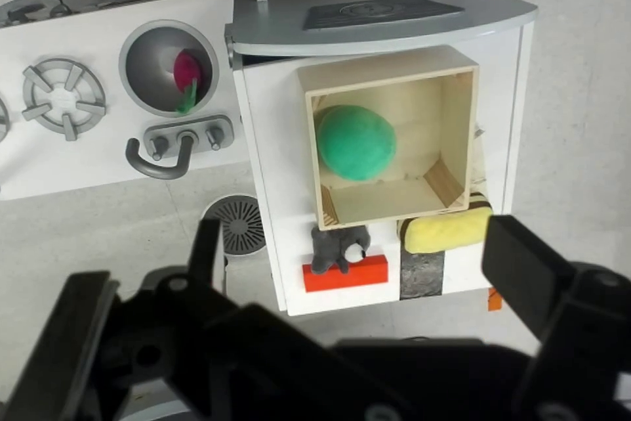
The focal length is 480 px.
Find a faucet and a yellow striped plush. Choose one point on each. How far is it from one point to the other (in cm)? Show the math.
Faucet: at (178, 171), depth ≈ 72.9 cm
Yellow striped plush: at (448, 231), depth ≈ 45.0 cm
Difference in the image plane ≈ 31.2 cm
Depth difference = 72.9 - 45.0 = 27.9 cm
Total distance = √(difference in the image plane² + depth difference²) = √(31.2² + 27.9²) = 41.9 cm
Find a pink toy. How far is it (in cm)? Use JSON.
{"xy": [187, 69], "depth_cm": 80.1}
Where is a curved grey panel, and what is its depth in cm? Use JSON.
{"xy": [381, 27], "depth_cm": 38.0}
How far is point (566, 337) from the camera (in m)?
0.089
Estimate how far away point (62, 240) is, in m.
1.496
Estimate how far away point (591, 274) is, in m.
0.120
